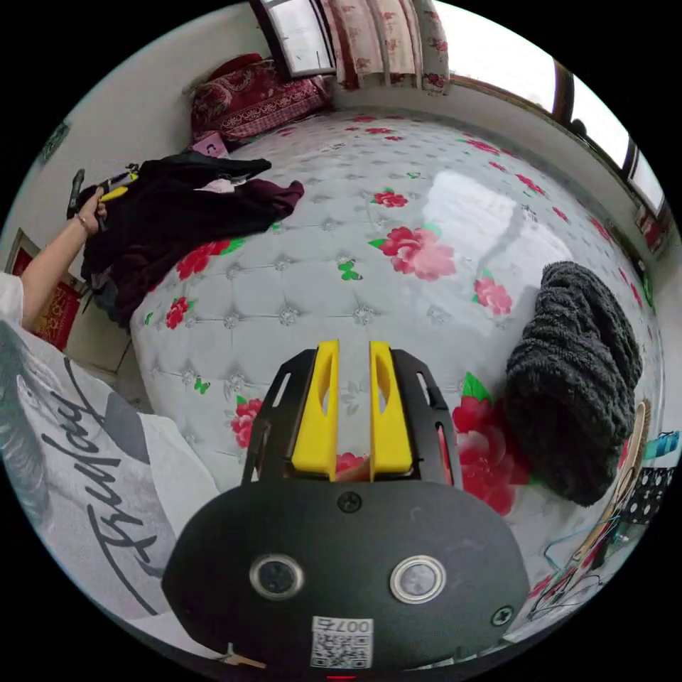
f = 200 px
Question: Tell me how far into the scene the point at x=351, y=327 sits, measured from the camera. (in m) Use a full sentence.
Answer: The point at x=351, y=327 appears at a camera distance of 0.32 meters.

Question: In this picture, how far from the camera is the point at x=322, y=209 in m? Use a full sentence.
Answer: In this image, the depth of the point at x=322, y=209 is roughly 0.43 meters.

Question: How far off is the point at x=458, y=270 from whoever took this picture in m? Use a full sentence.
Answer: The point at x=458, y=270 is at a depth of 0.33 meters.

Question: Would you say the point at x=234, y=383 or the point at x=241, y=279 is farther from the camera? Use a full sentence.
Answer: Comparing the point at x=241, y=279 and the point at x=234, y=383, the more distant object is the point at x=241, y=279.

